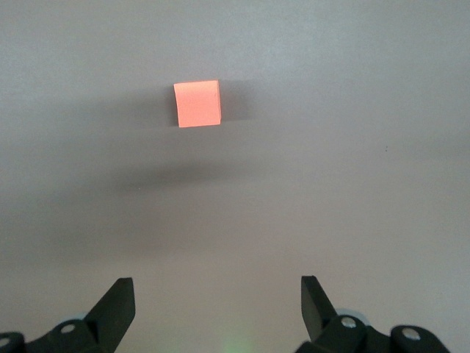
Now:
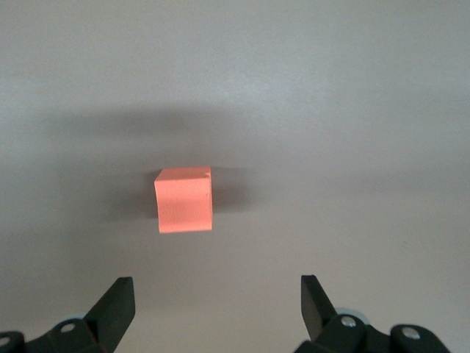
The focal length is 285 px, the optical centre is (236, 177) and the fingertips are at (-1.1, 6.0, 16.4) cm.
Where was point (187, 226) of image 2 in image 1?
[200, 122]
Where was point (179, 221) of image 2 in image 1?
[194, 116]
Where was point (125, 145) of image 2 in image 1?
[147, 62]
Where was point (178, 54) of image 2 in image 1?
out of view
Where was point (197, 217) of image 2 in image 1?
[208, 113]
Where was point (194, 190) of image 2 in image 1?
[205, 90]
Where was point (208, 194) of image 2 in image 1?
[216, 94]
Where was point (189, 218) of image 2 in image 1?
[202, 113]
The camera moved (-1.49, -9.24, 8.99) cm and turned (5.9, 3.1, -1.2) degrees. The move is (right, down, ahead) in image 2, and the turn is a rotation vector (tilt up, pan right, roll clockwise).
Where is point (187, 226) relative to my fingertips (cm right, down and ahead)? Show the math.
Same point in image 1: (200, 122)
Lens distortion: small
Corrected for the turn = (200, 122) rotated by (-5.9, -3.1, 1.2) degrees = (186, 151)
Parallax in y = 151 - 226 = -75 px
Pixels from centre = 151 - 177 = -26 px
Depth = (focal length * move down - pixels from centre * move ahead) / parallax = (285 * (-9.24) - (-26) * 8.99) / (-75) = (-2633.4 - (-233.74)) / (-75) = -2399.66 / (-75) = 32.0 cm
Right of the camera = (x - centre x) * depth / focal length = (187 - 236) * 32.0 / 285 = -5.5 cm
Down from the camera = (y - centre y) * depth / focal length = (226 - 177) * 32.0 / 285 = 5.5 cm
Offset = (right, down, depth) - fingertips = (-5.5, 5.5, 32.0) - (-1.1, 6.0, 16.4) = (-4.4, -0.5, 15.6) cm
Between the fingers? no
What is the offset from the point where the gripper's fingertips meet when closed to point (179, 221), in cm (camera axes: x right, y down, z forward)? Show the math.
Same point in image 1: (194, 116)
Lens distortion: small
Corrected for the turn = (194, 116) rotated by (-5.9, -3.1, 1.2) degrees = (180, 145)
Parallax in y = 145 - 221 = -76 px
Pixels from centre = 145 - 177 = -32 px
Depth = (focal length * move down - pixels from centre * move ahead) / parallax = (285 * (-9.24) - (-32) * 8.99) / (-76) = (-2633.4 - (-287.68)) / (-76) = -2345.72 / (-76) = 30.9 cm
Right of the camera = (x - centre x) * depth / focal length = (179 - 236) * 30.9 / 285 = -6.2 cm
Down from the camera = (y - centre y) * depth / focal length = (221 - 177) * 30.9 / 285 = 4.8 cm
Offset = (right, down, depth) - fingertips = (-6.2, 4.8, 30.9) - (-1.1, 6.0, 16.4) = (-5.1, -1.2, 14.5) cm
Between the fingers? no
